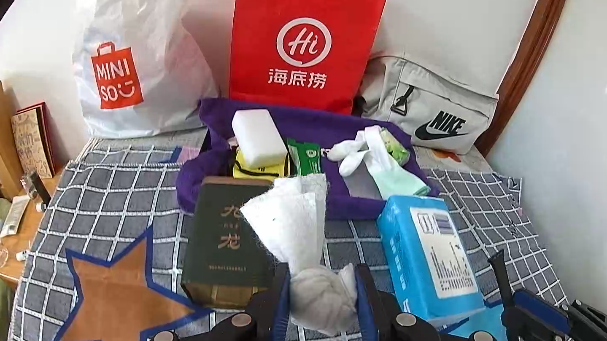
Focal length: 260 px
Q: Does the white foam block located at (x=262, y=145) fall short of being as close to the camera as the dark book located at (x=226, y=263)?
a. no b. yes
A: b
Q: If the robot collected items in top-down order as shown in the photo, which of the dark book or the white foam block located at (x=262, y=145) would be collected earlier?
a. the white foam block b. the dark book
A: a
